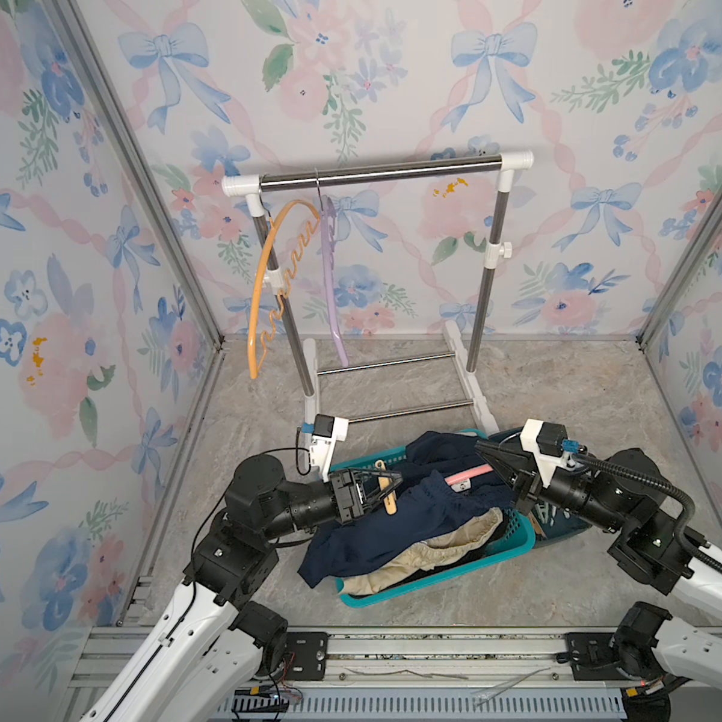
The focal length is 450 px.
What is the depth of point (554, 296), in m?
1.176
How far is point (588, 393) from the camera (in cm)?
112.1
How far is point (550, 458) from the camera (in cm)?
53.5
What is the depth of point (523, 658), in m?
0.772
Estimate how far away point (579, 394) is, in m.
1.122
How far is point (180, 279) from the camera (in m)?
1.075
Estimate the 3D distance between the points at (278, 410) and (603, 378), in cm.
82.0
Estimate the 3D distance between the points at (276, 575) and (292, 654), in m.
0.140
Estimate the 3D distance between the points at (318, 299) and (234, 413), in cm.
35.9
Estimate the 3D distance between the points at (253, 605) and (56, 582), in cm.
30.9
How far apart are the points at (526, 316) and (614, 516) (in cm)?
76.2
